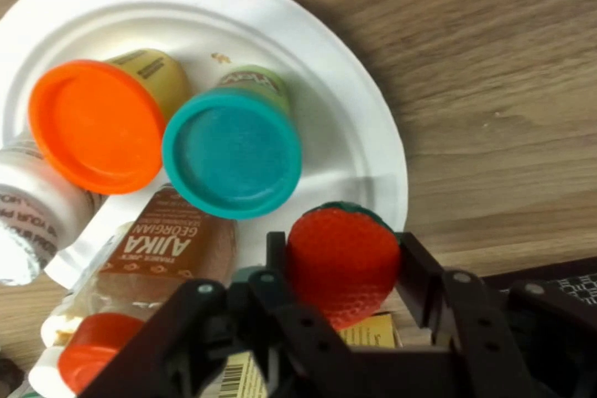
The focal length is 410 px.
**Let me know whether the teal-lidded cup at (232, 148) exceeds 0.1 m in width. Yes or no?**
no

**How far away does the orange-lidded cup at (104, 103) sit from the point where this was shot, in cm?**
14.3 cm

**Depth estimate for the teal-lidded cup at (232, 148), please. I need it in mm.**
144 mm

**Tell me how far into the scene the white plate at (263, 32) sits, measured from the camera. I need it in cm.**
15.6 cm

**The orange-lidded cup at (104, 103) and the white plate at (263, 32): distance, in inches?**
2.6 in

